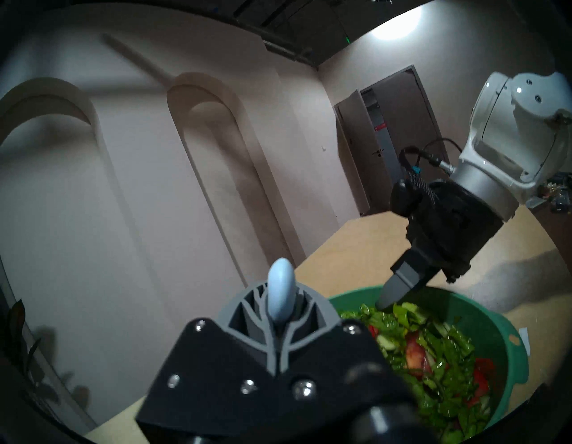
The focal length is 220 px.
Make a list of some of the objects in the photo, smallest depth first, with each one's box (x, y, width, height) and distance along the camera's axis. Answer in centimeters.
green vegetable salad: [340, 302, 154, 142], 15.8 cm
red tomato piece: [405, 332, 21, 37], 17.0 cm
brown door: [371, 68, 77, 113], 344.6 cm
brown door: [335, 90, 57, 124], 390.9 cm

